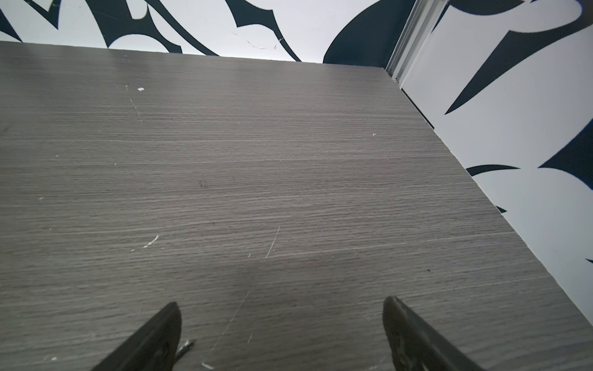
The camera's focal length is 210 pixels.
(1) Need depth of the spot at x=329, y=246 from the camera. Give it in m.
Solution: It's about 0.171 m away.
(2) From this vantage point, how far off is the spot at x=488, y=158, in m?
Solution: Looks like 0.282 m.
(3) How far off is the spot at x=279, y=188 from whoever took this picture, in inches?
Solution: The camera is 7.9 in from the spot at x=279, y=188.
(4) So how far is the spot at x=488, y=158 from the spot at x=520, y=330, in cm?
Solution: roughly 21.1 cm
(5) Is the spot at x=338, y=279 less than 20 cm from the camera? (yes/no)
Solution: yes
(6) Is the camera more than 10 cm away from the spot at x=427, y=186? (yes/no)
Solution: yes
